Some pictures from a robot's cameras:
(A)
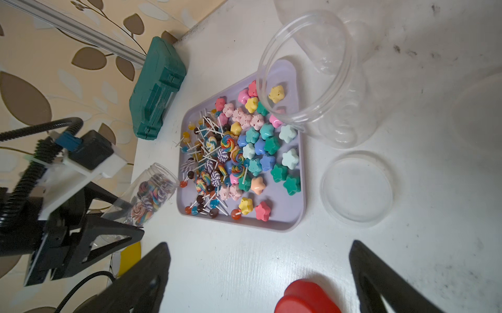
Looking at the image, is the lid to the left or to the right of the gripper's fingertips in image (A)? right
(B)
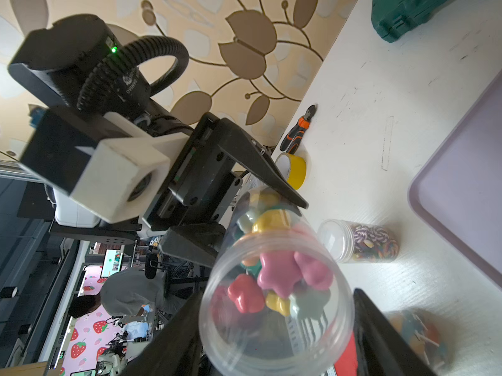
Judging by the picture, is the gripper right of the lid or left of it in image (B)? left
